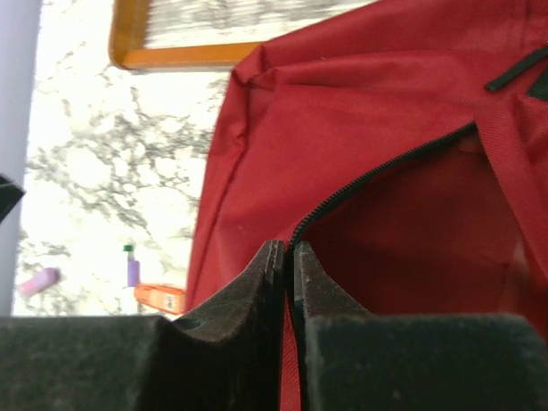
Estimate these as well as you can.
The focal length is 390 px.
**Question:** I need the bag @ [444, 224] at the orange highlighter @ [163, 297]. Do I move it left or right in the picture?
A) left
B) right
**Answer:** A)

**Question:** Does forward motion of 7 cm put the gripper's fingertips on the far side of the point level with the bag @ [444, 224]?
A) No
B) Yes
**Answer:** B)

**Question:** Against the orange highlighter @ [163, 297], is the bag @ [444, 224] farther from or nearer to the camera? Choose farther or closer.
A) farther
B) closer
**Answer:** B)

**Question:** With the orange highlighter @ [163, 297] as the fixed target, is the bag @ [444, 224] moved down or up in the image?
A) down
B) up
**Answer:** A)

